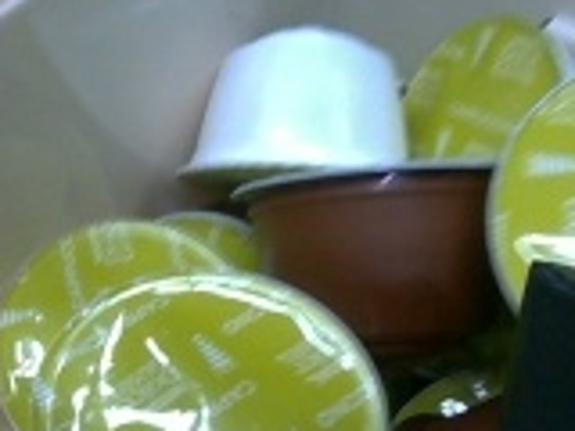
the white plastic tray located at [88, 70] camera depth: 6 inches
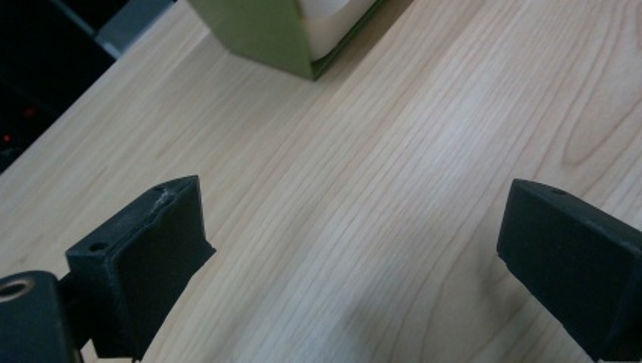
the green lunch box located at [265, 29] camera depth: 7 inches
